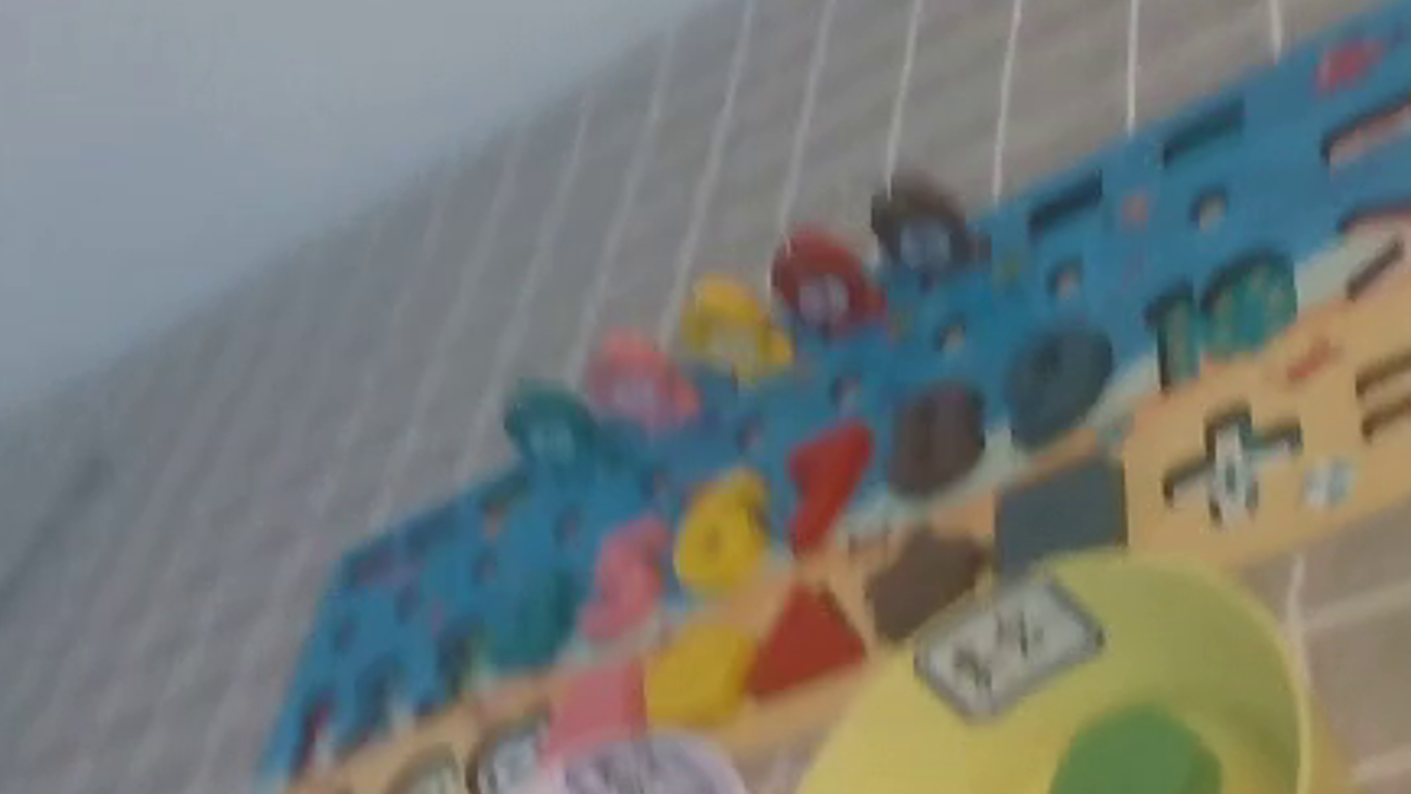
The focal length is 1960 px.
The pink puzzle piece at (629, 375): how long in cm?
Along its longest axis, the pink puzzle piece at (629, 375) measures 3.7 centimetres.

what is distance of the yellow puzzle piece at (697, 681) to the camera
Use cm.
The yellow puzzle piece at (697, 681) has a depth from the camera of 52.1 centimetres.

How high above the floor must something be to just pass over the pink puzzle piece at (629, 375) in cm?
Measured up from the floor, the highest point of the pink puzzle piece at (629, 375) is at 3.2 centimetres.

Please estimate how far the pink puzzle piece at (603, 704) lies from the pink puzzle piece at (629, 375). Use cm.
The distance from the pink puzzle piece at (603, 704) to the pink puzzle piece at (629, 375) is 11.6 centimetres.

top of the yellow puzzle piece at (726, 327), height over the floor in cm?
The top of the yellow puzzle piece at (726, 327) is 3.1 centimetres above the floor.

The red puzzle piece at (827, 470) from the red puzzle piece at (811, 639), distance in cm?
The vector from the red puzzle piece at (827, 470) to the red puzzle piece at (811, 639) has a length of 6.6 centimetres.

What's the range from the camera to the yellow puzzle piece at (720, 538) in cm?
From the lens, the yellow puzzle piece at (720, 538) is about 56.5 centimetres away.

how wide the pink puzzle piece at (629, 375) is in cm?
The pink puzzle piece at (629, 375) is roughly 2.6 centimetres across.

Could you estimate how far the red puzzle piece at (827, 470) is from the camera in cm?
The red puzzle piece at (827, 470) is at a depth of 55.2 centimetres.

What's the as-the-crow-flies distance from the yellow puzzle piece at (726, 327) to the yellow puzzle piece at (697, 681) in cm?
Between the yellow puzzle piece at (726, 327) and the yellow puzzle piece at (697, 681), the distance is 13.2 centimetres.

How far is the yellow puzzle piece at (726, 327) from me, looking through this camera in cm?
The distance from the camera to the yellow puzzle piece at (726, 327) is 60.7 centimetres.

